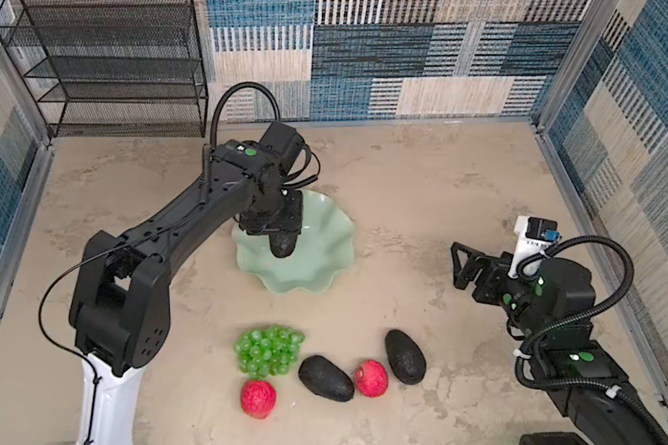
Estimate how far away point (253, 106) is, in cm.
123.1
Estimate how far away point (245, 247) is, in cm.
95.9
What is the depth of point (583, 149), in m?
1.124
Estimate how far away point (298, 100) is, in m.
1.226
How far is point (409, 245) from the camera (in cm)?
102.7
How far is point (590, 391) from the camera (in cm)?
56.8
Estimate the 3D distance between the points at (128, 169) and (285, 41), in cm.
44.5
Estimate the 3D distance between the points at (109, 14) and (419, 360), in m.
0.863
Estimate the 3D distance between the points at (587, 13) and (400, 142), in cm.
45.0
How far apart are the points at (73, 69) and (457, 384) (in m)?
0.979
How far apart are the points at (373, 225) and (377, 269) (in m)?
0.097
